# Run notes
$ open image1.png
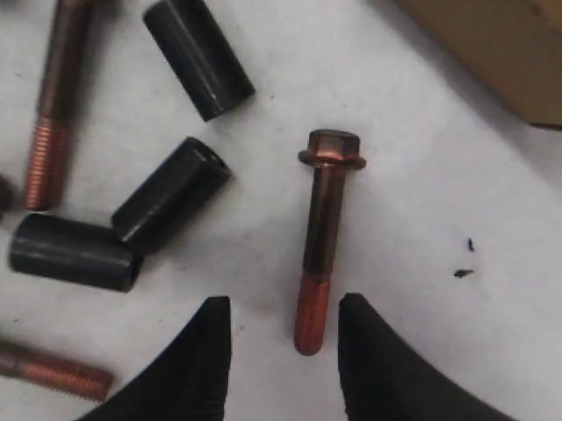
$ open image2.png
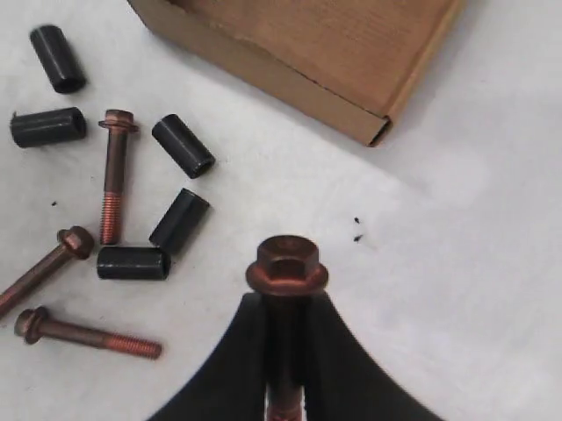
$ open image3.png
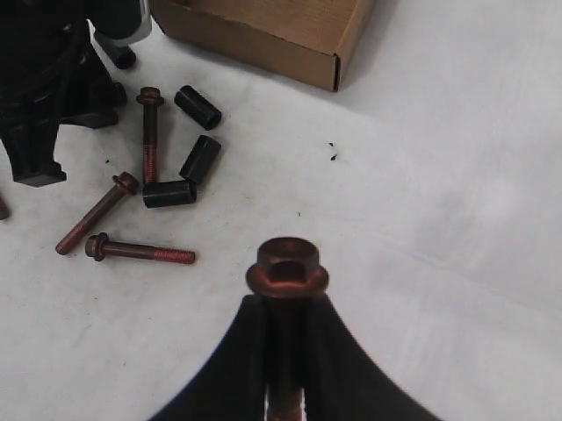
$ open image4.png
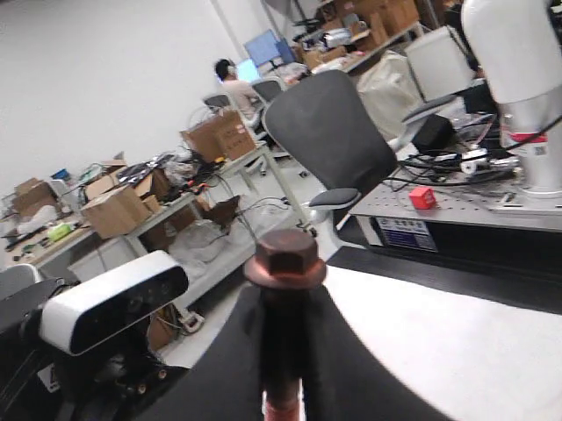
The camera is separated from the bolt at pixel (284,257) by 0.095 meters.
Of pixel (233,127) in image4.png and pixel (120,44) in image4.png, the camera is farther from pixel (120,44) in image4.png.
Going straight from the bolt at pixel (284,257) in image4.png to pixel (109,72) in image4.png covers 3.659 meters.
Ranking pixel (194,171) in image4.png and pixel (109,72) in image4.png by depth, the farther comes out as pixel (109,72) in image4.png.
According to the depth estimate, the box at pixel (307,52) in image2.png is 0.222 meters from the camera.
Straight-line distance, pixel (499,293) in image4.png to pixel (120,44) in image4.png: 3.491 meters.
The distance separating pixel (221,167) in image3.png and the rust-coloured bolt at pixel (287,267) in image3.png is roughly 0.226 meters.
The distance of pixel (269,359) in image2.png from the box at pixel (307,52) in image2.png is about 0.165 meters.
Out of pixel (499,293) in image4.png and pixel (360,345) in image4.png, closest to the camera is pixel (360,345) in image4.png.
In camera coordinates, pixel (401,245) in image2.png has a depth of 0.229 meters.
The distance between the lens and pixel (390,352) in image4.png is 0.549 meters.
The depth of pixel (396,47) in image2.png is 0.224 meters.
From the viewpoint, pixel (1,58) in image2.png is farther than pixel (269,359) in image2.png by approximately 0.118 meters.
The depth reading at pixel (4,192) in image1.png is 0.170 meters.
